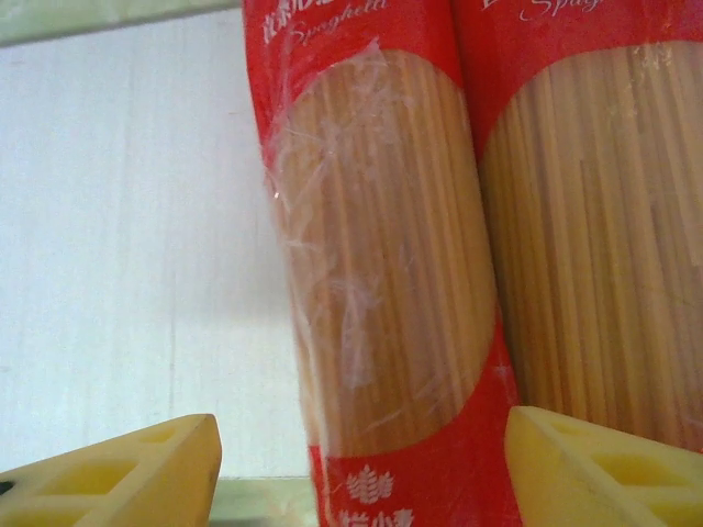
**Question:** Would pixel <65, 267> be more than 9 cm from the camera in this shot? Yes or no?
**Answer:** Yes.

